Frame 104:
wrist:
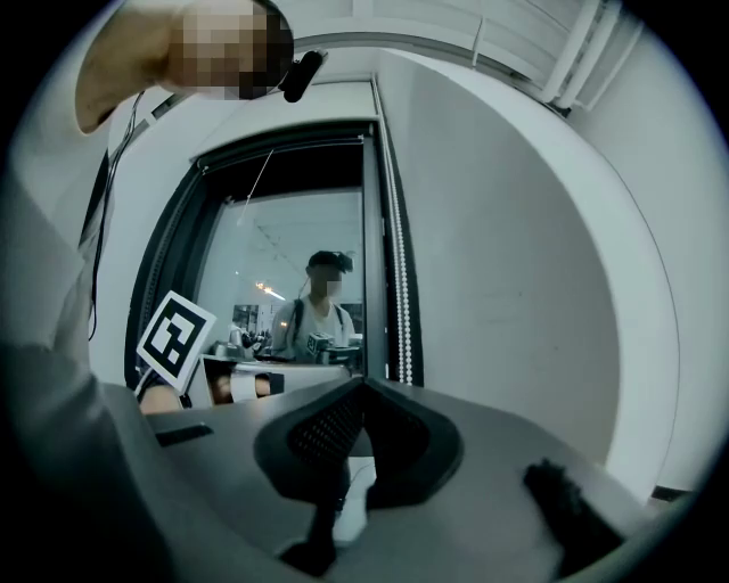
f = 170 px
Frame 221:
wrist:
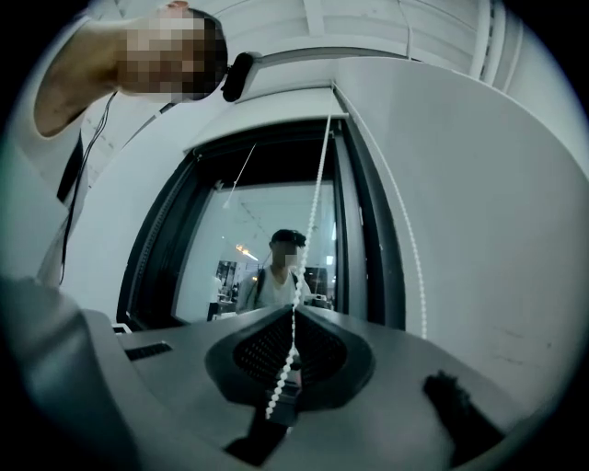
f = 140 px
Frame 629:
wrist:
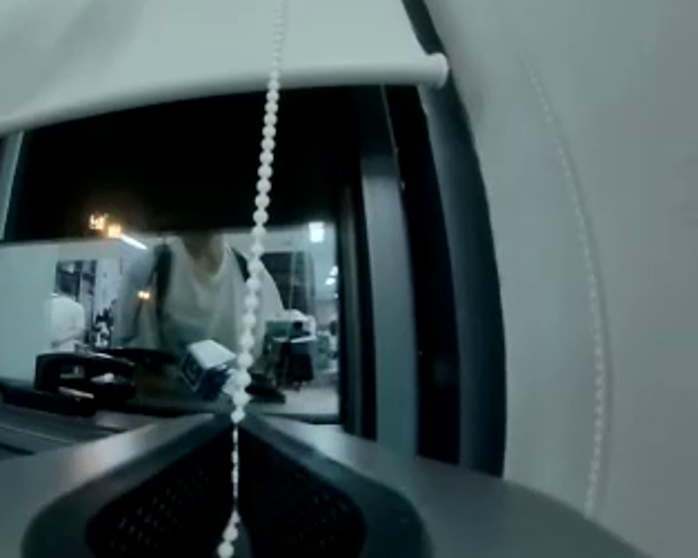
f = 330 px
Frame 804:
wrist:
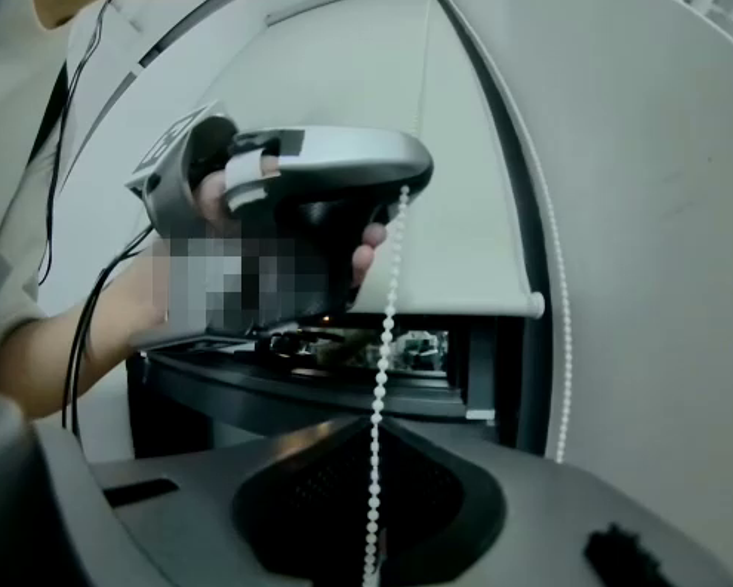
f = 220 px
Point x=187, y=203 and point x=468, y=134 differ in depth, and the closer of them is point x=187, y=203.
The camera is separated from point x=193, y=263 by 11.1 cm.
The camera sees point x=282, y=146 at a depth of 11.1 cm.
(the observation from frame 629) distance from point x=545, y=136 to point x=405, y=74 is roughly 13.1 cm
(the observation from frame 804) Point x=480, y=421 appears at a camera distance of 22.3 cm.
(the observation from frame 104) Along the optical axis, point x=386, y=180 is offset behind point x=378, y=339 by 5.2 cm.
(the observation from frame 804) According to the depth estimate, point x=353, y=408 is 25.9 cm from the camera.
